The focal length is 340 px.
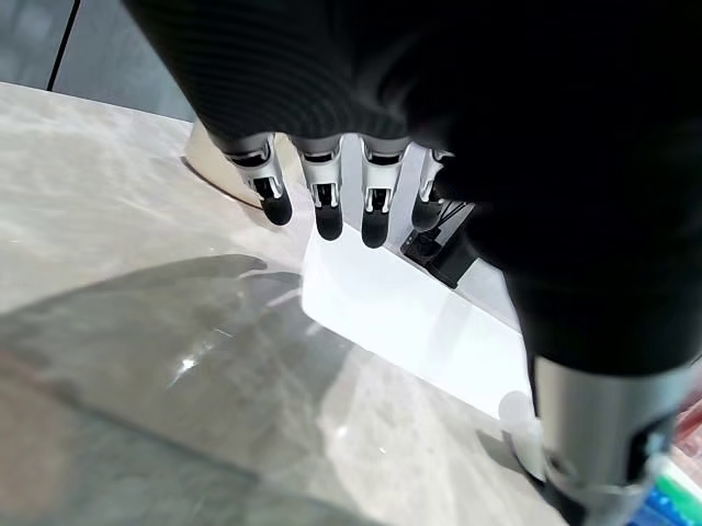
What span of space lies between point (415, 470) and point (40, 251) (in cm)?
14.6

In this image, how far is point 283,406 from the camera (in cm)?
11.4

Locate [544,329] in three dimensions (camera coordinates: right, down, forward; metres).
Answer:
(0.034, 0.009, 0.061)

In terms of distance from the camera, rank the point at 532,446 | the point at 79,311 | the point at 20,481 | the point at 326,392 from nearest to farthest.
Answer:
the point at 20,481, the point at 79,311, the point at 326,392, the point at 532,446

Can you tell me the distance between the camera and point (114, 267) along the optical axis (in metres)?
0.12

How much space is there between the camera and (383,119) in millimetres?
72

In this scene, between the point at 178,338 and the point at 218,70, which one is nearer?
the point at 218,70

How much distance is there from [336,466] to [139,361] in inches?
2.63

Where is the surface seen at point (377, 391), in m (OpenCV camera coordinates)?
(0.010, 0.050, 0.154)

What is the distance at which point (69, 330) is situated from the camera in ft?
0.29

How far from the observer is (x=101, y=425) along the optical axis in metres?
0.08

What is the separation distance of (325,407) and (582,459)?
80 mm

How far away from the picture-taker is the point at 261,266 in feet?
0.61

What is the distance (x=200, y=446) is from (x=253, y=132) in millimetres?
81

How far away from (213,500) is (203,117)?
0.09 meters

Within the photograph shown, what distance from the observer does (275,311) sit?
15.8cm

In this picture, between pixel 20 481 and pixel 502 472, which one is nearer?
pixel 20 481

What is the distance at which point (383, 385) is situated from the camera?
0.531 feet

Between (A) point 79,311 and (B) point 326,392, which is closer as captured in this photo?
(A) point 79,311

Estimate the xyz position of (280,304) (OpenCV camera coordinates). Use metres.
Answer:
(-0.036, 0.011, 0.166)

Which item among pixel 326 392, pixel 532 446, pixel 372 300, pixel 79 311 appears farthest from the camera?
pixel 372 300

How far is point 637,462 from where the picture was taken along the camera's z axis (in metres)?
0.07

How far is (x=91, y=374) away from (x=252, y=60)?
82mm
